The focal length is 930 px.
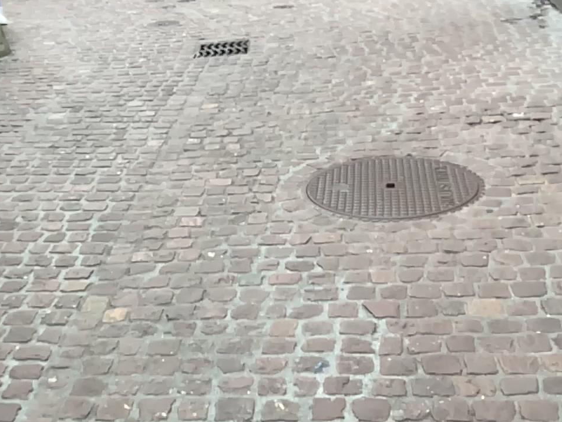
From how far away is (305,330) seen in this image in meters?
2.83

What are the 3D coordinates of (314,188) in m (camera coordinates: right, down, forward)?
(0.14, -0.09, 3.92)

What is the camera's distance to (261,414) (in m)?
2.45

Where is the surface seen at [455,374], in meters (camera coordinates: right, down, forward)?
(0.46, 0.43, 2.56)

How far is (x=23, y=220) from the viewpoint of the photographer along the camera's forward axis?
3.77m

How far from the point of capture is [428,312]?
288 centimetres

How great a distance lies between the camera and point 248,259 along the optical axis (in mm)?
3321

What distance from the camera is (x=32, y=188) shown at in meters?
4.09

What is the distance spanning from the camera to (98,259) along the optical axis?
339cm

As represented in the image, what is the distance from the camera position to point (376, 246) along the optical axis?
3.34m

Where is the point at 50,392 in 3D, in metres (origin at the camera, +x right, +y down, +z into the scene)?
(-0.65, 0.51, 2.61)

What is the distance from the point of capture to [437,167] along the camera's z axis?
4041 millimetres
